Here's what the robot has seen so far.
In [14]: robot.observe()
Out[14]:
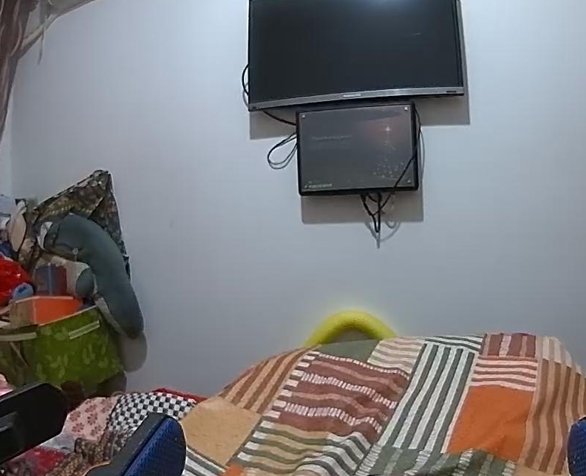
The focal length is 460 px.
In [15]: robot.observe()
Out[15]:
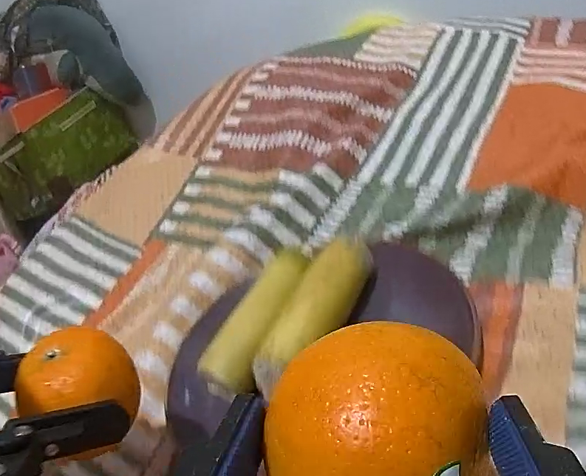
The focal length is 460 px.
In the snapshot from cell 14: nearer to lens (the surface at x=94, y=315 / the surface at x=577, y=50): The surface at x=577, y=50.
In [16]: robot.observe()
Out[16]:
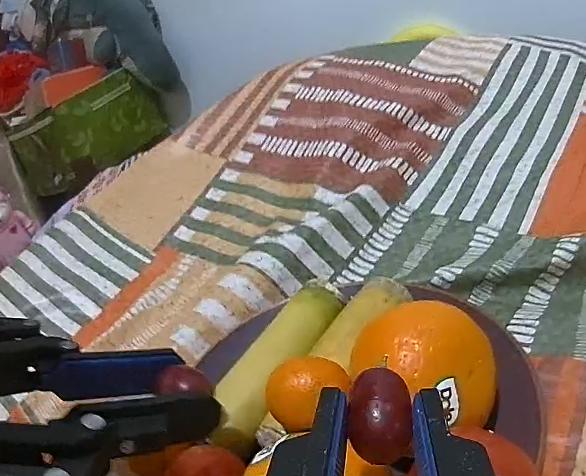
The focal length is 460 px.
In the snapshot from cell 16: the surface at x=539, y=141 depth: 0.35 metres.
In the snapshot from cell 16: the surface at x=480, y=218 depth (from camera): 0.32 metres.
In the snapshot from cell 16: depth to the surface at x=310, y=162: 0.41 metres.
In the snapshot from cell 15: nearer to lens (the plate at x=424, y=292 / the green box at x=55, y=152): The plate.
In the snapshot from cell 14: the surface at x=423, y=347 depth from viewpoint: 0.83 metres.
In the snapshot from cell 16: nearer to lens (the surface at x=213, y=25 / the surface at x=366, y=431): The surface at x=366, y=431.
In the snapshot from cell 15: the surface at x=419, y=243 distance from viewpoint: 0.34 metres.
